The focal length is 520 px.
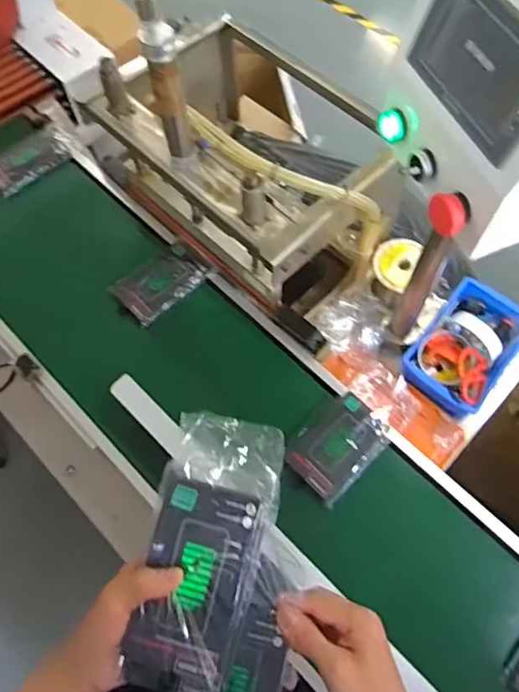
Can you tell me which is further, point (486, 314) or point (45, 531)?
point (45, 531)

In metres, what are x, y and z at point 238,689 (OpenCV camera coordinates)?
(-0.015, 0.271, 0.433)

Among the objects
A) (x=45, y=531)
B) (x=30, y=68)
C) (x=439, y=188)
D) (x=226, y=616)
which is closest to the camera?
(x=226, y=616)

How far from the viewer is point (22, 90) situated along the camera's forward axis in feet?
3.293

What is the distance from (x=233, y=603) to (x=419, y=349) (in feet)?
1.680

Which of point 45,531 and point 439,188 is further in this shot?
point 45,531

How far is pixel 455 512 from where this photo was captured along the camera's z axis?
69.0 centimetres

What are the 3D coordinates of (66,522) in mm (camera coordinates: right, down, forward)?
(-545, 498, 1558)

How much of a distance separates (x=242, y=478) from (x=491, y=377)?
50.5 cm

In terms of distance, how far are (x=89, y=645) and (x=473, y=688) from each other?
18.27 inches

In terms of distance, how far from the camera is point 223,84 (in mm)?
898

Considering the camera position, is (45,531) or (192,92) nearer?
(192,92)

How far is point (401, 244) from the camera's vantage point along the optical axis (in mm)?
841

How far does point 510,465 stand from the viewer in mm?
1107

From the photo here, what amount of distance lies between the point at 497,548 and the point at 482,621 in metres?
0.086

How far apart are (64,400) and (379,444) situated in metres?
0.444

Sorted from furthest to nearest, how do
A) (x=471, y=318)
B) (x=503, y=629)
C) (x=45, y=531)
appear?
(x=45, y=531), (x=471, y=318), (x=503, y=629)

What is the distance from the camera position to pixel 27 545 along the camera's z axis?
1534mm

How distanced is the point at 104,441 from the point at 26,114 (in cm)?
62.6

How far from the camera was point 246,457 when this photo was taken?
1.459 feet

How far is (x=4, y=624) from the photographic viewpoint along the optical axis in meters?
1.487

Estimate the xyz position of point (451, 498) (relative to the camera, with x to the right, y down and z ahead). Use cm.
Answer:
(25.8, 20.3, 69.9)

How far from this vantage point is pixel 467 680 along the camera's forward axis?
625mm
